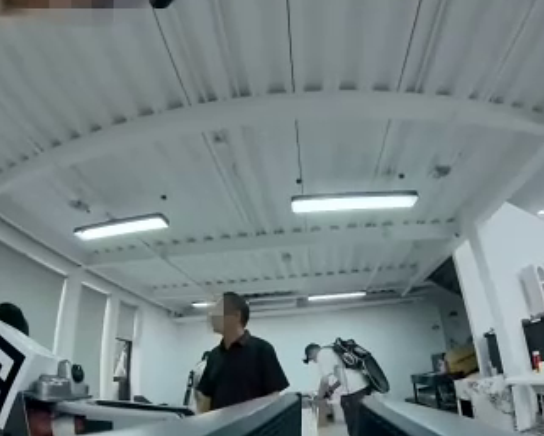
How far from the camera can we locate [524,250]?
2.82m

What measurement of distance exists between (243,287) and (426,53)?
456.6cm

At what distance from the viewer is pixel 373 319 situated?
4.66 metres

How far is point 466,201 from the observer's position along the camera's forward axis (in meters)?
2.61

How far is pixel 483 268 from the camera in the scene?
2.28 meters

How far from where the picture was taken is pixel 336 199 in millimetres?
2197

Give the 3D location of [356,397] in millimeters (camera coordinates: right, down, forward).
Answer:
(804, 1831, 2100)

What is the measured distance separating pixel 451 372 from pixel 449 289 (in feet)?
7.51

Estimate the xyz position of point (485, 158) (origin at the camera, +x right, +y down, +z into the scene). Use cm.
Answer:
(204.4, -70.1, 201.3)

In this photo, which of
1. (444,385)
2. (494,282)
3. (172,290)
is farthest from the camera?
(172,290)

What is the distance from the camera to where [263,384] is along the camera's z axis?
1168 mm

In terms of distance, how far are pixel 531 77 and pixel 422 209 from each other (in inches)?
74.57

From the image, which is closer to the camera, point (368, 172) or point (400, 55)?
point (400, 55)

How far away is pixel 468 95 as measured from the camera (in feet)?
5.06

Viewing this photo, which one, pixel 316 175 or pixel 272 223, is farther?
pixel 272 223

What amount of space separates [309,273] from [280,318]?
1226mm

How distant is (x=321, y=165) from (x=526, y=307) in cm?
377.7

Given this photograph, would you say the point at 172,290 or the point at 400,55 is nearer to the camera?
the point at 400,55

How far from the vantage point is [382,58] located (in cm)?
146.9

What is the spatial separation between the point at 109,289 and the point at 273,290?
3.07 m

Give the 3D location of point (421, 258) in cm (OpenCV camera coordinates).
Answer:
(264.0, 65.7, 401.6)

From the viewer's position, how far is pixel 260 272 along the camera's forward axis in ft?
14.83

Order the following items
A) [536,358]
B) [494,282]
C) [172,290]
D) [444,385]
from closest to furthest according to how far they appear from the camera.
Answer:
1. [536,358]
2. [494,282]
3. [444,385]
4. [172,290]
